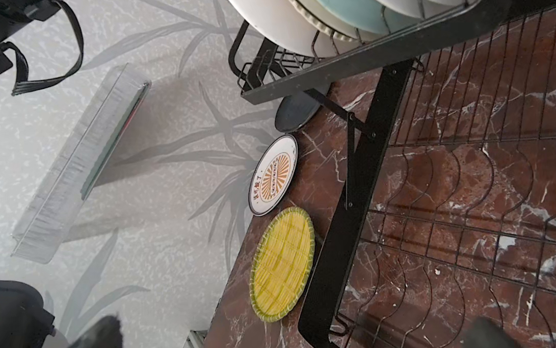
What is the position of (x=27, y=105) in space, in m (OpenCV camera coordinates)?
(-0.482, -0.127, 0.672)

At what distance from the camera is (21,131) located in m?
0.672

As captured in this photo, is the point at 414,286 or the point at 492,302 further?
the point at 414,286

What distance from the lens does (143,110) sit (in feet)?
2.521

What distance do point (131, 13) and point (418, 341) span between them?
77.3cm

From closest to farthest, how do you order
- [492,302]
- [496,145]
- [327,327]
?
[492,302] → [496,145] → [327,327]

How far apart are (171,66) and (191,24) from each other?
10.8 cm

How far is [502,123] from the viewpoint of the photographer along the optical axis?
375 millimetres

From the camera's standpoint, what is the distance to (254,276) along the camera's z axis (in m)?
0.668

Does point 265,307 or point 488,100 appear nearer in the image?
point 488,100

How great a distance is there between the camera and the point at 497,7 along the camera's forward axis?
0.458 feet

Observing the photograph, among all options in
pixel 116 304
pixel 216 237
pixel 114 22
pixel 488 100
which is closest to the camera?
pixel 488 100

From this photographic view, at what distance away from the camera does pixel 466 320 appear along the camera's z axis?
1.122ft

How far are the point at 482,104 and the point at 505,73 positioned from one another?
4.3 cm

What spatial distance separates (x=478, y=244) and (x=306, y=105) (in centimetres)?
48.8

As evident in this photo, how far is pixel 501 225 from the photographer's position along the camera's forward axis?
1.105 ft

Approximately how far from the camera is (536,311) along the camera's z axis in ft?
0.974

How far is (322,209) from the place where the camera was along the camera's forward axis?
60.4 centimetres

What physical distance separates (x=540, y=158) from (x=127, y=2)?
791mm

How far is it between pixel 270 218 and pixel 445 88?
0.416 metres

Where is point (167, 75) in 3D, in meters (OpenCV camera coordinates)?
(-0.252, -0.214, 0.784)

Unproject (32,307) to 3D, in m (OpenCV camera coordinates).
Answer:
(-0.256, 0.128, 0.388)

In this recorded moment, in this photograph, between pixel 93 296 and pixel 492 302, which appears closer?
pixel 492 302
